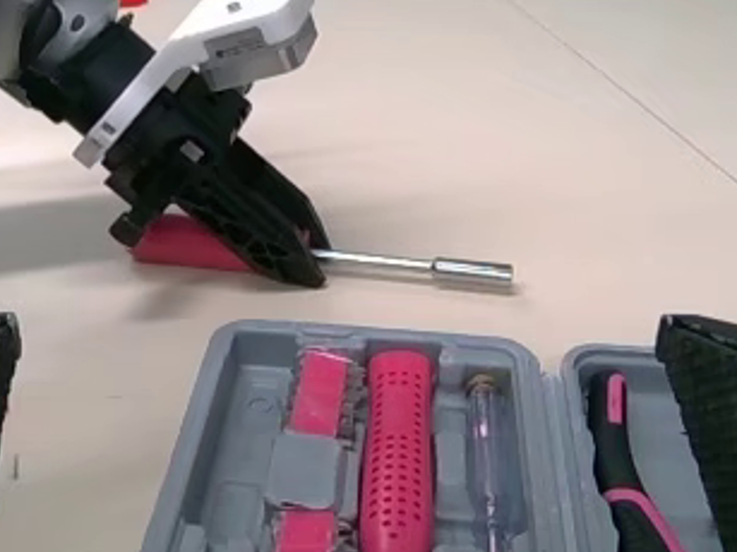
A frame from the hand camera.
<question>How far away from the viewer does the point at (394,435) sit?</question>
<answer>30.8 cm</answer>
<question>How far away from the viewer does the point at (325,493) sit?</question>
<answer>28.9 cm</answer>
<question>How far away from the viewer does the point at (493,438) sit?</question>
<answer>31.7 cm</answer>
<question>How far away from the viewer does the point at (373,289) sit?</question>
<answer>40.5 cm</answer>
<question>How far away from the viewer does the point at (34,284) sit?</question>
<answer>41.0 cm</answer>
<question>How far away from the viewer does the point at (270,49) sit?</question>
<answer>36.1 cm</answer>
